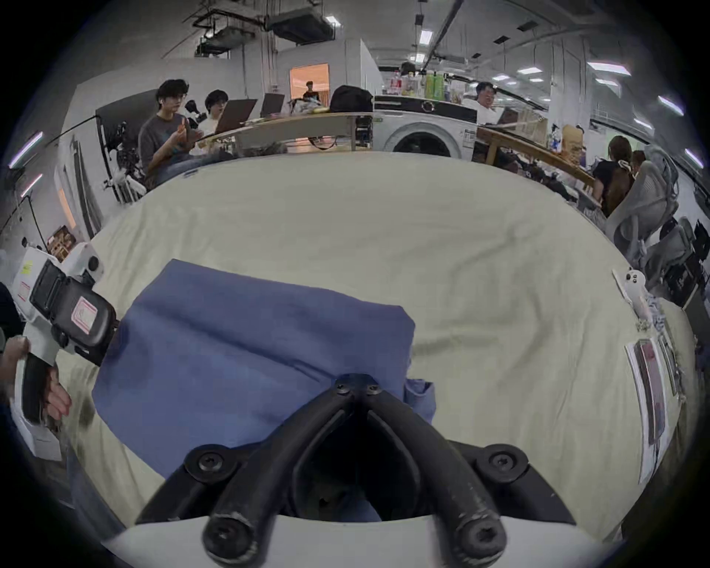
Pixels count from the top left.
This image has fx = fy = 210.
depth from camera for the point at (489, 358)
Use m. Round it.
Roughly 0.14 m.

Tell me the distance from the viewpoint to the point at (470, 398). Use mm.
Roughly 118 mm.

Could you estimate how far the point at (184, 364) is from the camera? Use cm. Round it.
Roughly 13 cm.

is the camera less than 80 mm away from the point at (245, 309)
No.

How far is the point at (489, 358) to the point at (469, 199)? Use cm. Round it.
Roughly 33 cm.

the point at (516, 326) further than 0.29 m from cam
No.

